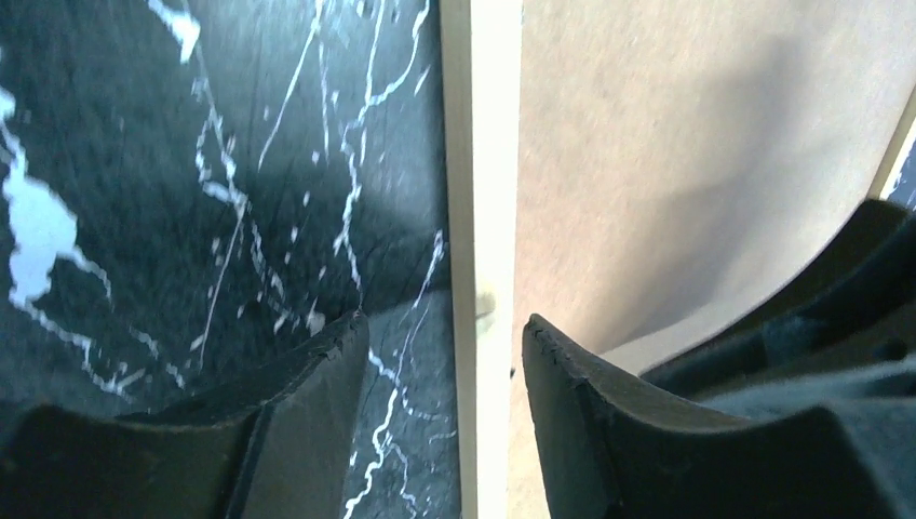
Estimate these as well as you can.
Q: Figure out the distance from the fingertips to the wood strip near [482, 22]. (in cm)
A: 8.6
